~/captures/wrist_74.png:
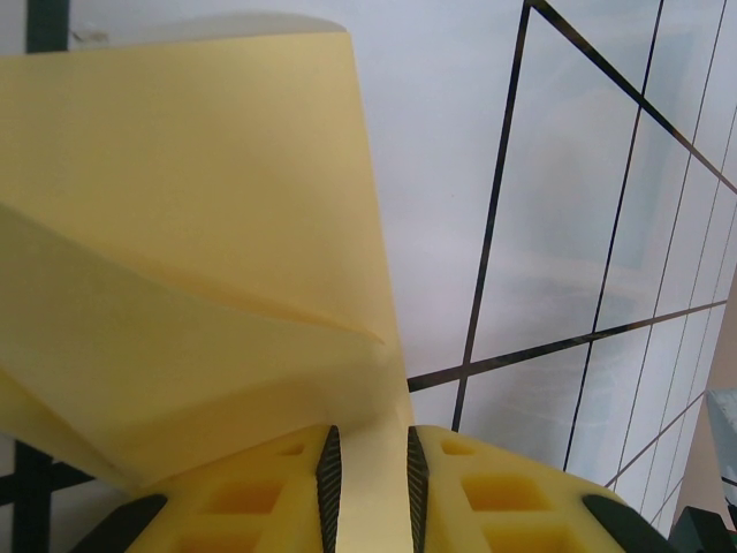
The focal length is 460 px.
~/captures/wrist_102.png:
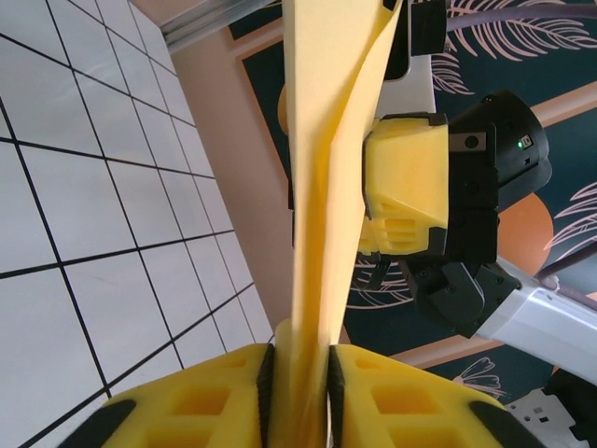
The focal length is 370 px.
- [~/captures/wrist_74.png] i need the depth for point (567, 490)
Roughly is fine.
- From the lens, point (567, 490) is about 6 cm away.
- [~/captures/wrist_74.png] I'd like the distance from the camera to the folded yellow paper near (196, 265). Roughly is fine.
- The depth of the folded yellow paper near (196, 265) is 7 cm.
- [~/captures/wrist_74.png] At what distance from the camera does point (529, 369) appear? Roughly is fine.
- The range from the camera to point (529, 369) is 16 cm.
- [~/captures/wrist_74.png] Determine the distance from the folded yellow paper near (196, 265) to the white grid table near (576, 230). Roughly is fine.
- The straight-line distance between the folded yellow paper near (196, 265) and the white grid table near (576, 230) is 14 cm.
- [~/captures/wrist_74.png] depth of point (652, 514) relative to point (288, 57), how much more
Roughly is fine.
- With point (288, 57) set to zero depth, point (652, 514) sits at 33 cm.
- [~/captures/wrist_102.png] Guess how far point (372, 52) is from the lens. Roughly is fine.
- The distance between the lens and point (372, 52) is 9 cm.
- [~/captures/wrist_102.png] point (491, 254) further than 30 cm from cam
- No
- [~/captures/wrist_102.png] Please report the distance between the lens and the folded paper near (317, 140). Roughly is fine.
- Measured from the camera, the folded paper near (317, 140) is 8 cm away.
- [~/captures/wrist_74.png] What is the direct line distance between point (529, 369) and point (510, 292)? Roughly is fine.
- The distance separating point (529, 369) and point (510, 292) is roughly 4 cm.
